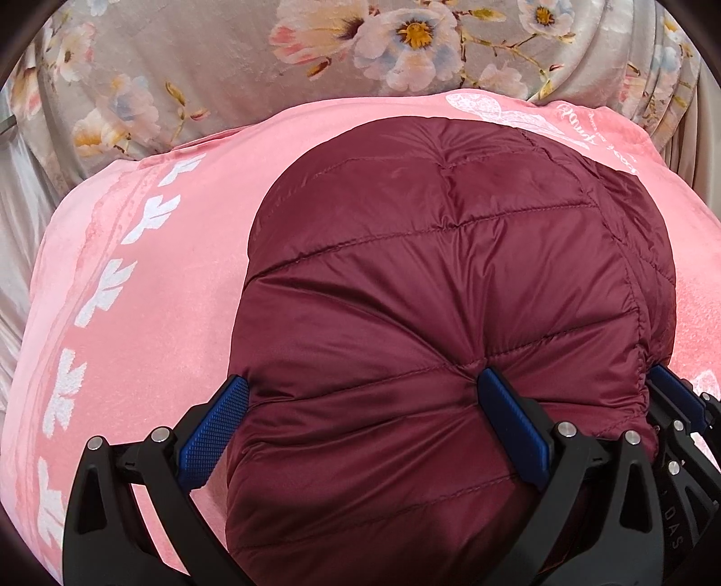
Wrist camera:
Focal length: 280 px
| greater camera distance (the spot at (500, 128), the dark maroon quilted puffer jacket near (451, 280)) | the spot at (500, 128) |
| the spot at (451, 241) distance from lens | 0.104 m |
| the spot at (182, 232) camera range | 0.292 m |
| far object the spot at (259, 268) vs the spot at (417, 99) | the spot at (417, 99) |
| the spot at (208, 164) distance to camera | 0.393 m |
| the spot at (418, 150) depth from viewpoint | 0.134 m |
| spatial distance the dark maroon quilted puffer jacket near (451, 280) to the spot at (259, 268) | 0.082 m |
| the spot at (417, 99) → the spot at (208, 164) length | 0.410 m |
